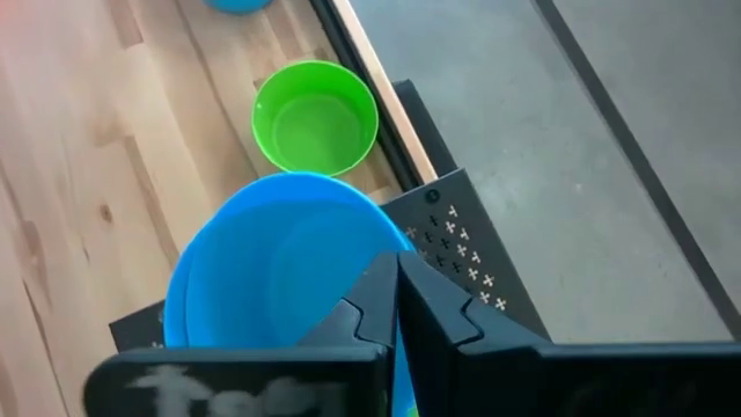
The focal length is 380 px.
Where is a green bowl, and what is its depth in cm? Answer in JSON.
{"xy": [315, 111], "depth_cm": 40.0}
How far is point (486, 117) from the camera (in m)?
1.40
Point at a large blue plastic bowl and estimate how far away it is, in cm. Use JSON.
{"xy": [279, 255], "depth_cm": 20.0}
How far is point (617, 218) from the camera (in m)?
1.38
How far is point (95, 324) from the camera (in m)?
0.34
